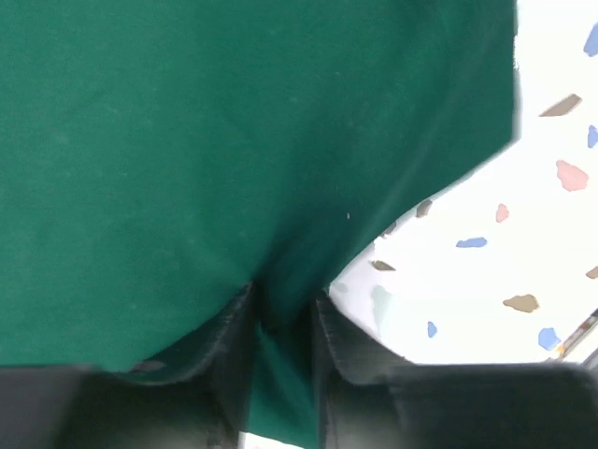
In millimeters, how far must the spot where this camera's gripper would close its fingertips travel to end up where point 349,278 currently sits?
56

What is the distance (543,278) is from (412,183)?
0.09 m

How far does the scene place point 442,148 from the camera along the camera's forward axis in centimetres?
16.5

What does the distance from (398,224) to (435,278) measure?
36 mm

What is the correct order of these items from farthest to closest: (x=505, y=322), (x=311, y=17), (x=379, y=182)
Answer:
(x=505, y=322), (x=379, y=182), (x=311, y=17)

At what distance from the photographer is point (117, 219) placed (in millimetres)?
185

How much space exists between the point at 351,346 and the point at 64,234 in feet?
0.57

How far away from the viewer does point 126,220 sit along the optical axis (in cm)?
18.4

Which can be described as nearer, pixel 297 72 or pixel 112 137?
pixel 297 72

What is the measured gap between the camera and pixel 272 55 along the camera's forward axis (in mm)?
150

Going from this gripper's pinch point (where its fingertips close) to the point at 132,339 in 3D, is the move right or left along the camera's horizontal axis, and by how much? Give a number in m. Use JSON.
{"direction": "left", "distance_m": 0.085}

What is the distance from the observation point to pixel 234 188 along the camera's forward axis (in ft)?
0.56

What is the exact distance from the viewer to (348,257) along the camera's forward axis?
0.18m

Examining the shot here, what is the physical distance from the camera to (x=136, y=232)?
0.18 meters

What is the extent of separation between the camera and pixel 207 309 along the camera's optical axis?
0.18 m

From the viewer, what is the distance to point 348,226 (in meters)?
0.17

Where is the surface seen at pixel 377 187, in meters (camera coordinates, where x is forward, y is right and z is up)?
(0.171, 0.034, 0.019)

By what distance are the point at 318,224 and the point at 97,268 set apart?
12.0 centimetres

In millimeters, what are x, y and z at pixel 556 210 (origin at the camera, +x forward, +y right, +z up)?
(174, 121, 8)

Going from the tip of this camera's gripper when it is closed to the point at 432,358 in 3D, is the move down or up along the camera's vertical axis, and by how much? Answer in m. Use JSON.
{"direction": "down", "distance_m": 0.049}

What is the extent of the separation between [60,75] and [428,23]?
16.8cm

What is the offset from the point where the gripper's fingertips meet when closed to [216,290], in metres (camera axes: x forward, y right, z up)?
(0.033, -0.036, -0.007)

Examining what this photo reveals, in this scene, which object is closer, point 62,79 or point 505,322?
point 62,79

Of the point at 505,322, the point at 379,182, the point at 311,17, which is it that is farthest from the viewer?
the point at 505,322

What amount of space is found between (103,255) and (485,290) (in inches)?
7.90

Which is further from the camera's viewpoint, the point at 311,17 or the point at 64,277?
the point at 64,277

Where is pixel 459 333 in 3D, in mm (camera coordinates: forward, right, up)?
(197, 84, -57)
